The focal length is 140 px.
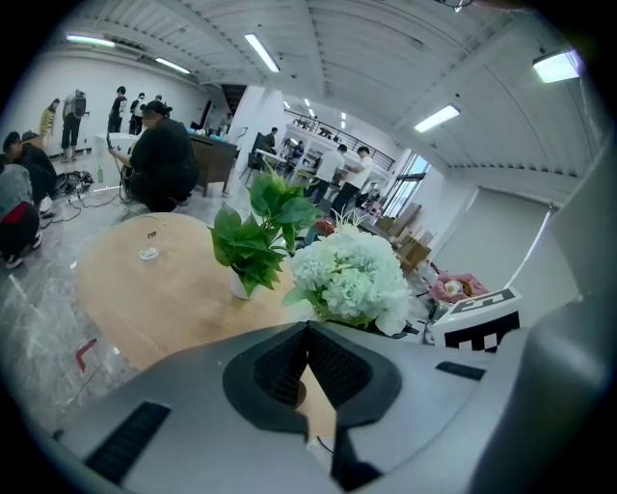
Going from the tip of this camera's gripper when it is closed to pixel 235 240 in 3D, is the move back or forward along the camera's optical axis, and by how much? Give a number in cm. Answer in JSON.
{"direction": "forward", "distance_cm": 14.1}

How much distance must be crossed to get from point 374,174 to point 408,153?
1.892m

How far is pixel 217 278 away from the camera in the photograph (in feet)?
1.207

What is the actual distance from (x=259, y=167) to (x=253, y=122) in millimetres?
1808

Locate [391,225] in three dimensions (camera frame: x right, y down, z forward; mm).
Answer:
(2696, -801, 4279)

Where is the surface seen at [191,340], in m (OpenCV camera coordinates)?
(-0.234, 0.181, 0.218)

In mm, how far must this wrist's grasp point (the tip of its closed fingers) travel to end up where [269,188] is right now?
232

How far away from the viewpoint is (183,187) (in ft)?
3.285

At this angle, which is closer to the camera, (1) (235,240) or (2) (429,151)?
(1) (235,240)

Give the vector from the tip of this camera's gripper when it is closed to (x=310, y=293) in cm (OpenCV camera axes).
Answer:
(-0.4, 0.2, 6.9)

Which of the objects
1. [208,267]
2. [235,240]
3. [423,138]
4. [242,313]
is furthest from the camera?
[423,138]

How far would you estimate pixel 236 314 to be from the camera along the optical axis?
315mm

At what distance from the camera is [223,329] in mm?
271

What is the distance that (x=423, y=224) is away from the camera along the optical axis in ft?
10.573

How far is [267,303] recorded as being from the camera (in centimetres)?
38.2

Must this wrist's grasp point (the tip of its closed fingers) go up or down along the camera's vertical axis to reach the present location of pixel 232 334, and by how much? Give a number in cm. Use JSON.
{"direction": "down", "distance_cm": 13.2}

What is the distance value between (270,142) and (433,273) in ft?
17.175

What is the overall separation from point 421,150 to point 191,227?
469.3 cm

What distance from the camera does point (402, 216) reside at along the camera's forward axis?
396.4 centimetres

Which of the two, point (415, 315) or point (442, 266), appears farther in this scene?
point (442, 266)

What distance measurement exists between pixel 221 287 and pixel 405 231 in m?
4.601

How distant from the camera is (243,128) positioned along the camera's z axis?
3564mm

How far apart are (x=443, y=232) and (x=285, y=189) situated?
380.0cm

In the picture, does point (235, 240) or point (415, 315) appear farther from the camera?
point (415, 315)

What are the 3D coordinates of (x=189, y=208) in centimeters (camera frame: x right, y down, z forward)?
(-130.8, -45.6, 131.8)

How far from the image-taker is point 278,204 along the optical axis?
25.9 centimetres

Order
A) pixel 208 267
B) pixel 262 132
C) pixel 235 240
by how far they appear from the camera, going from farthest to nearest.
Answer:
pixel 262 132 → pixel 208 267 → pixel 235 240
